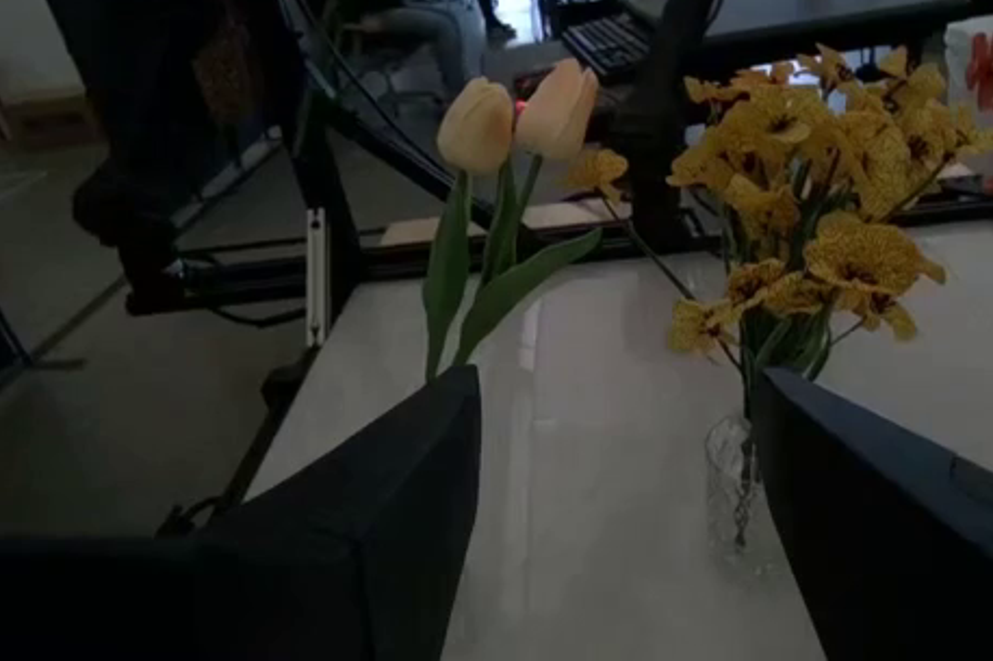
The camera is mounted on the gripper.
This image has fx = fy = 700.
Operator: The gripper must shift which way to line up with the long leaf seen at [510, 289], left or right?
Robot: left
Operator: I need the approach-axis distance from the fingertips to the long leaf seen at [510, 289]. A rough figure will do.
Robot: 7 inches
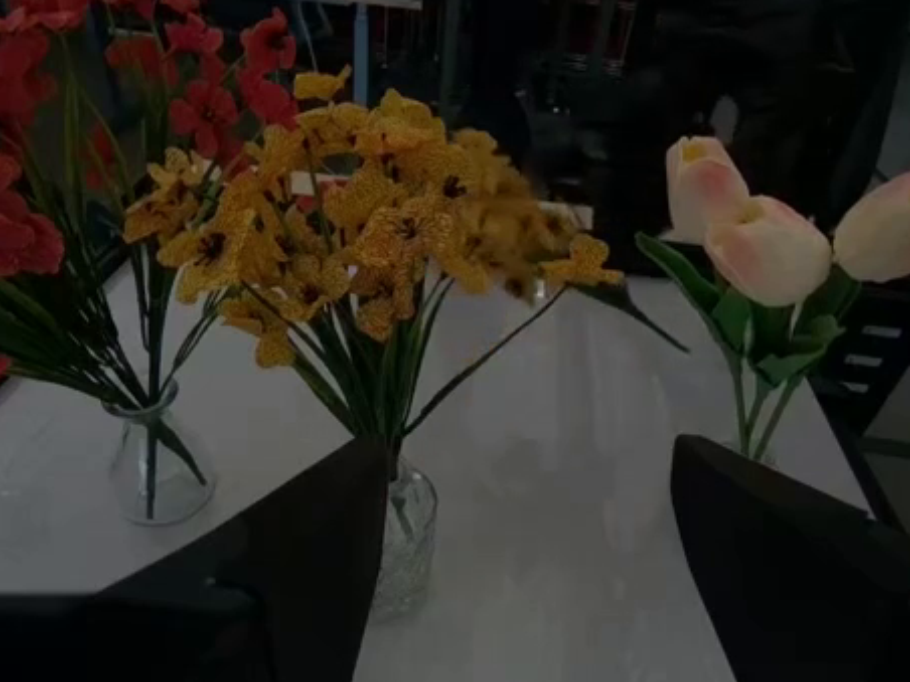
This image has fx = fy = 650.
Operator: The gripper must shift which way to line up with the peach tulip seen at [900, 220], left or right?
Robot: right
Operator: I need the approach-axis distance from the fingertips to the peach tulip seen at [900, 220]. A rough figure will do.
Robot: 5 inches
